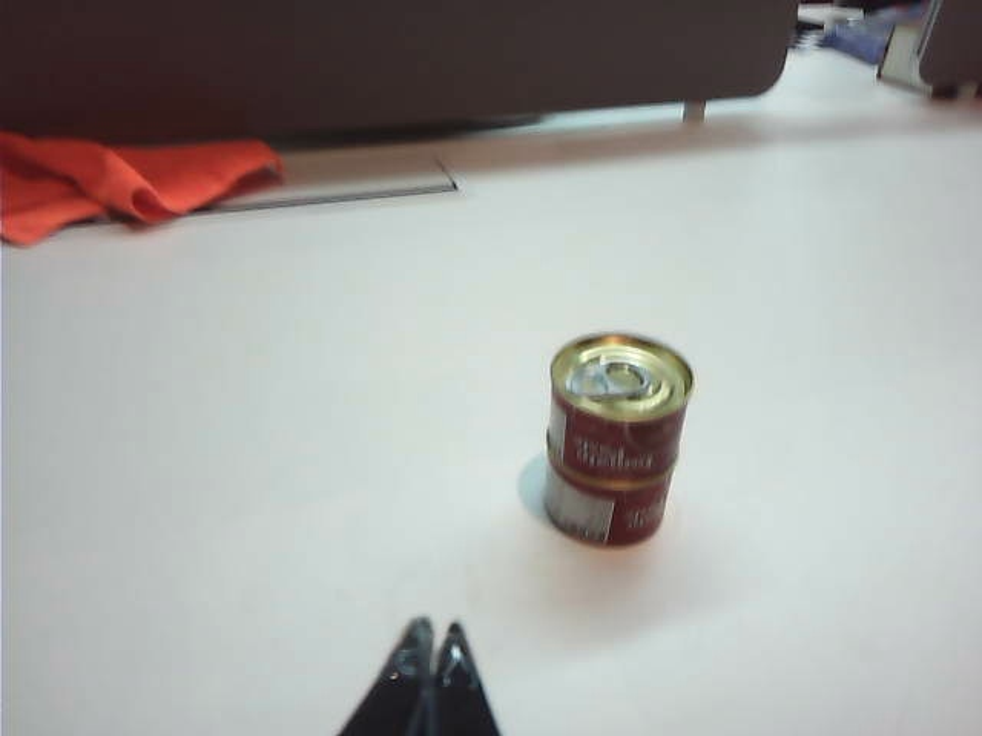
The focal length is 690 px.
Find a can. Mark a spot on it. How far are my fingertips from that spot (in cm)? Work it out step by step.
Where the fingertips would meet: at (435, 649), depth ≈ 9.5 cm
Can: at (622, 387), depth ≈ 26.0 cm
Forward = object depth − fingertip depth = 26.0 − 9.5 = 16.5 cm
Right of the fingertips ≈ 5.3 cm
Down from the fingertips ≈ -3.1 cm
Distance = √(forward² + right² + down²) = √(16.5² + 5.3² + (-3.1)²) = 17.6 cm
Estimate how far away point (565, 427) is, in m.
0.261
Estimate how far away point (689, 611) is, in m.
0.263
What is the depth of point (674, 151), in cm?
71.1
